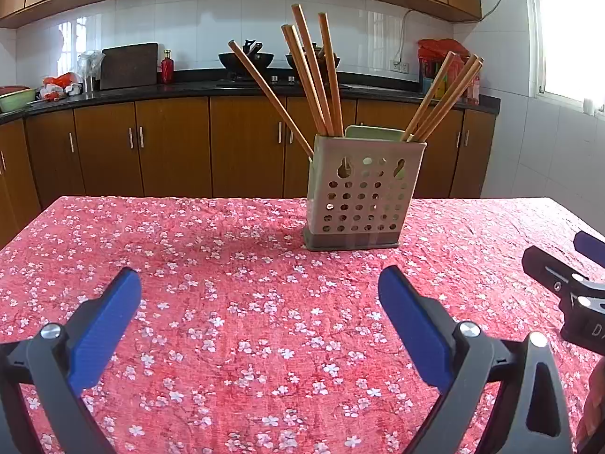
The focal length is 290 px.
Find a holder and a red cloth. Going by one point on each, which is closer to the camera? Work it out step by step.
Holder: at (361, 175), depth ≈ 30.8 cm
Red cloth: at (260, 364), depth ≈ 19.8 cm
Compare the depths: 19.8 < 30.8
Closer: red cloth
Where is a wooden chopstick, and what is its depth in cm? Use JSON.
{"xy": [338, 128], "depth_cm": 28.7}
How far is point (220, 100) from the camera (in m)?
1.34
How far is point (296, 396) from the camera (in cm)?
17.0
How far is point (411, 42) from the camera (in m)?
1.80
